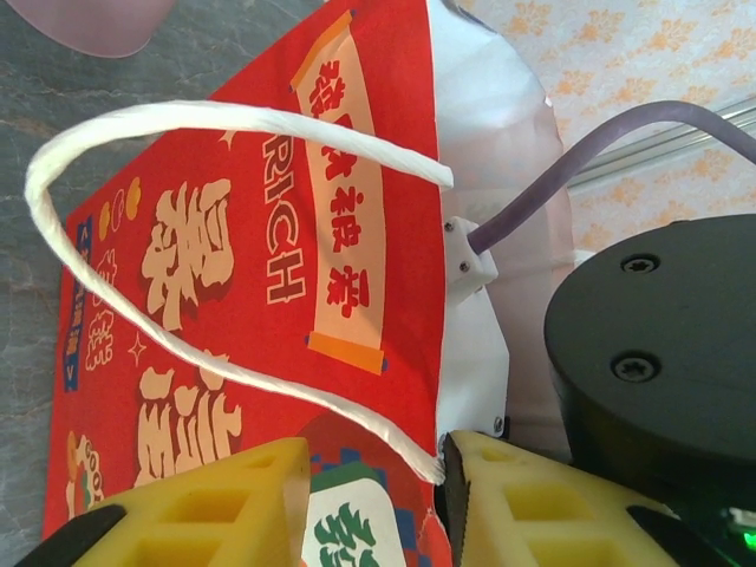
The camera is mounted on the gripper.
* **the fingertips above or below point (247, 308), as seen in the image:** below
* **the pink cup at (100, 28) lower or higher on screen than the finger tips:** higher
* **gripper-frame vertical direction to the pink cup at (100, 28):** up
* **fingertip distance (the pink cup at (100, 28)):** 34.9 centimeters
